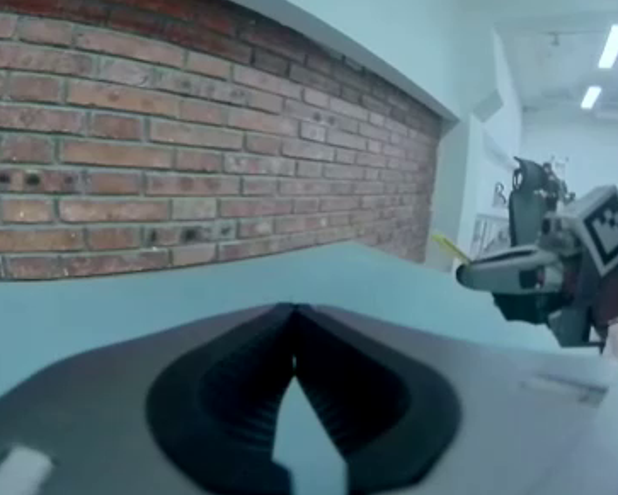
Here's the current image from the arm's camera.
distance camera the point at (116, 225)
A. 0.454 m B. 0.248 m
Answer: A. 0.454 m
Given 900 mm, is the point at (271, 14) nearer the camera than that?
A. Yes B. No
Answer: A. Yes
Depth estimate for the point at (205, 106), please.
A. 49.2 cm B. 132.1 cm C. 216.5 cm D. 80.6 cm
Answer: A. 49.2 cm
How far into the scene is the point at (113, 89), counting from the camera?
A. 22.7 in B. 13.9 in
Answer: B. 13.9 in
